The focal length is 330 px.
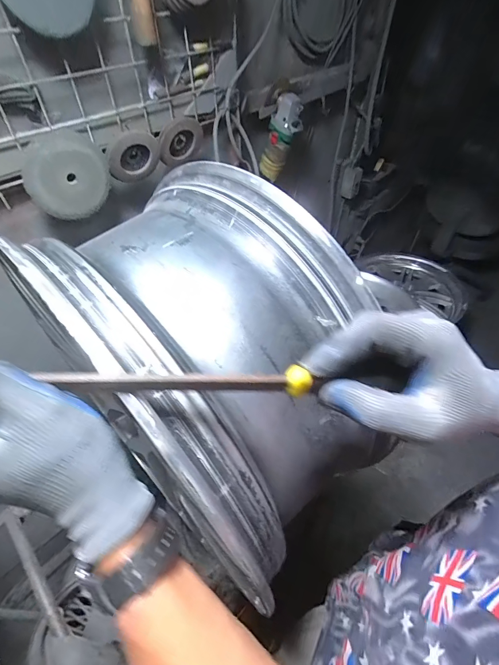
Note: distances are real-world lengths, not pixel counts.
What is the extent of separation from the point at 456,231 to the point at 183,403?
1627 millimetres

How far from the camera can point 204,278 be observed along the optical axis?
0.312 meters

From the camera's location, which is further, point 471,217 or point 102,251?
point 471,217

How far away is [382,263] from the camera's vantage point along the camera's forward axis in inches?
55.25

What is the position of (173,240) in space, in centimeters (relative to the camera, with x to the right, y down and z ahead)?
(-7.5, -9.1, 33.2)

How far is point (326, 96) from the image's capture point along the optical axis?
0.838 metres

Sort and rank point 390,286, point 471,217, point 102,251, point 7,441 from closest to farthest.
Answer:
point 7,441 < point 102,251 < point 390,286 < point 471,217

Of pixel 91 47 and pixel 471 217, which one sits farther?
pixel 471 217

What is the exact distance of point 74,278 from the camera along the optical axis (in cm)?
26.6

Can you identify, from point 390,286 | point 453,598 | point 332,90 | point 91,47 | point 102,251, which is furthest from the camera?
point 390,286

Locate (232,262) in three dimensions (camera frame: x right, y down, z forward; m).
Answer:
(-0.016, -0.067, 0.322)

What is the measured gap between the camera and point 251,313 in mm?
306

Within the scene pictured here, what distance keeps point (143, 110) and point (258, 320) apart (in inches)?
18.53

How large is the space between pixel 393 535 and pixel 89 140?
0.774m

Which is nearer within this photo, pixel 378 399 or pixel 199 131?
pixel 378 399

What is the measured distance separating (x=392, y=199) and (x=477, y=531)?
1412mm

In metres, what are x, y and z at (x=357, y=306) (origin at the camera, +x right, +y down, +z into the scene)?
(0.105, -0.025, 0.328)

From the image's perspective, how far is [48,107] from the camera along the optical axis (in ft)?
1.543

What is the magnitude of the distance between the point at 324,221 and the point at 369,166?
23.8cm

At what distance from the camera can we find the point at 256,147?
32.23 inches

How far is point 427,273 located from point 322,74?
0.850m

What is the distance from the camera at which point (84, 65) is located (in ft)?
1.525

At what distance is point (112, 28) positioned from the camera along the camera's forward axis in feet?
1.520
